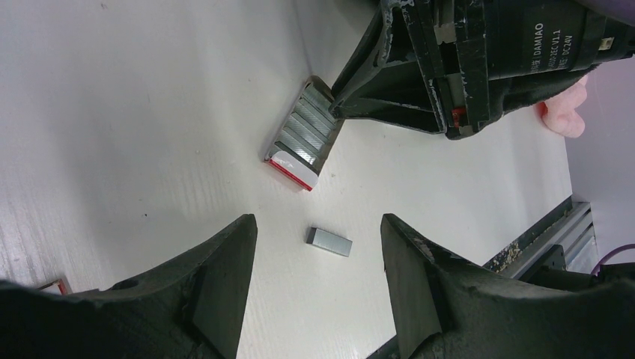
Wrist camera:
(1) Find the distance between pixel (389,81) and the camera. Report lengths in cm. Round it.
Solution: About 18 cm.
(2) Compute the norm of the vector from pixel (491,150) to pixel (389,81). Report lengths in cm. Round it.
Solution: About 28 cm.
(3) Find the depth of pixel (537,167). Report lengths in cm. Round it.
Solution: About 49 cm.
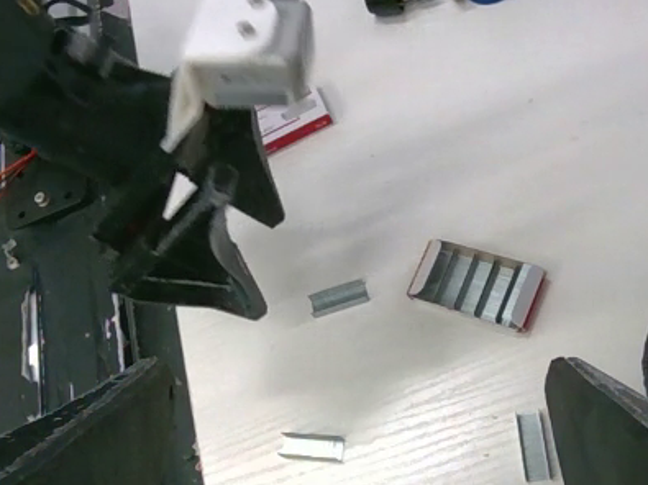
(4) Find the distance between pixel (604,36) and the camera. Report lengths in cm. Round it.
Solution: About 47 cm.
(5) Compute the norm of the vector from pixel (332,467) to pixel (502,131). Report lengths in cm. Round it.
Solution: About 24 cm.
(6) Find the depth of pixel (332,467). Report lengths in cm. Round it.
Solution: About 39 cm.
